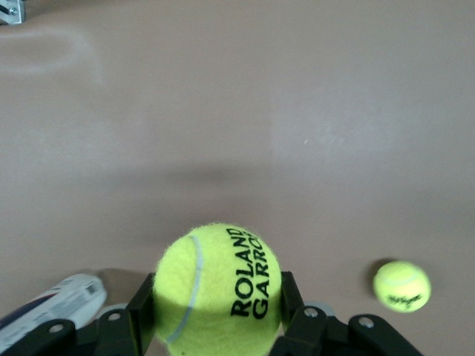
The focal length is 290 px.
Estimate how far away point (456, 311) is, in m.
0.43
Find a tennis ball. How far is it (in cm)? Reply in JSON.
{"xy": [218, 281], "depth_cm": 11.8}
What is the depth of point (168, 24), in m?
0.45
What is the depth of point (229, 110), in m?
0.45
